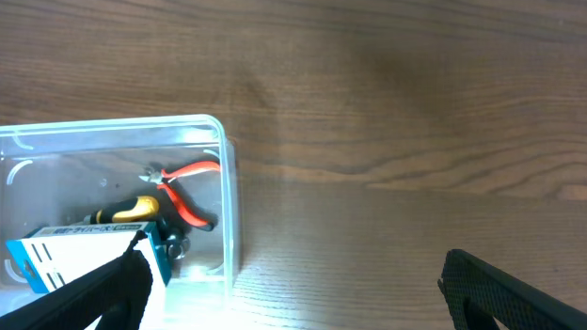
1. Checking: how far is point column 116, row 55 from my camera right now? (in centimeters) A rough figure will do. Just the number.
39
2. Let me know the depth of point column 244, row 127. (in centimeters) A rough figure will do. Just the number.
37
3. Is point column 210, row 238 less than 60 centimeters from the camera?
yes
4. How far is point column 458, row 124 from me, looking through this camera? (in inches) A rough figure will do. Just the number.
14
